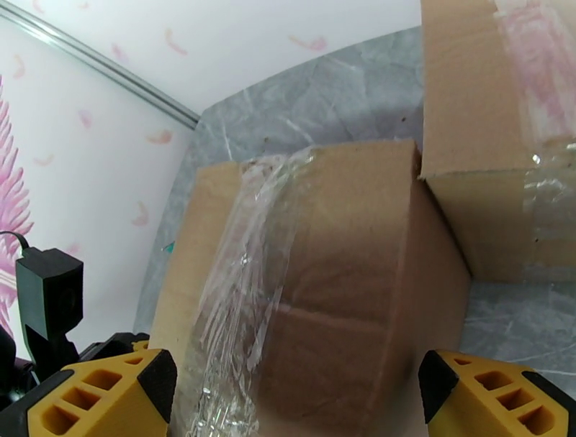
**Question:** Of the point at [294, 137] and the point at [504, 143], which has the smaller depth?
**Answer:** The point at [504, 143]

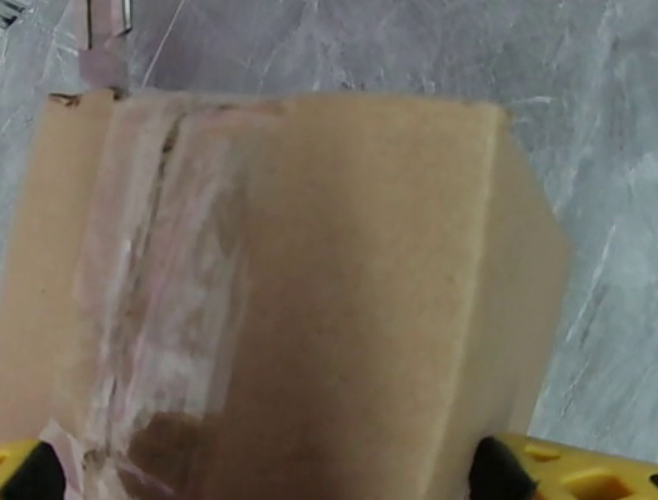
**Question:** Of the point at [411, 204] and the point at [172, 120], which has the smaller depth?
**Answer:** The point at [411, 204]

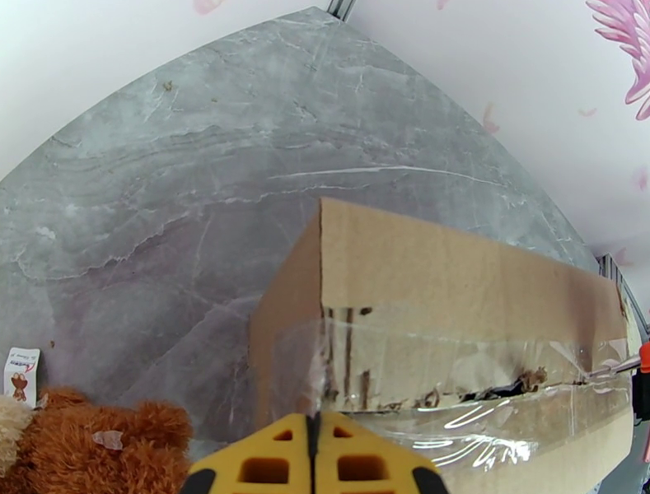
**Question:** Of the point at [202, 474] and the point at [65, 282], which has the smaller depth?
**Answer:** The point at [202, 474]

